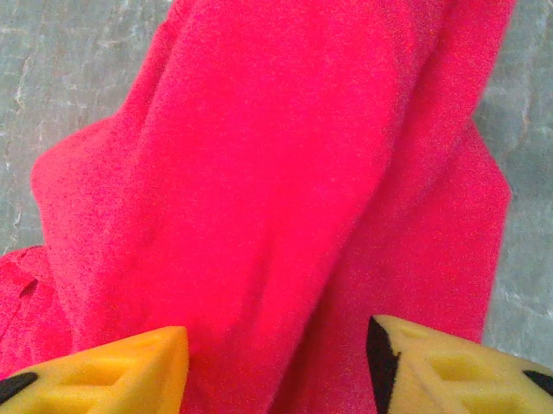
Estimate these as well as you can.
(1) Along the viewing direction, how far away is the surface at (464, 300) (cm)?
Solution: Around 12.2 cm.
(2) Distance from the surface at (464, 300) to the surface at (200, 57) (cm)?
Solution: Around 12.2 cm.
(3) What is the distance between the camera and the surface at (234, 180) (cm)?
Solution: Around 11.4 cm.
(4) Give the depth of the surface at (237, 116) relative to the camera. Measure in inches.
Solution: Around 4.5 in.
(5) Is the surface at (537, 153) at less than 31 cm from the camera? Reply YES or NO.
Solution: YES.
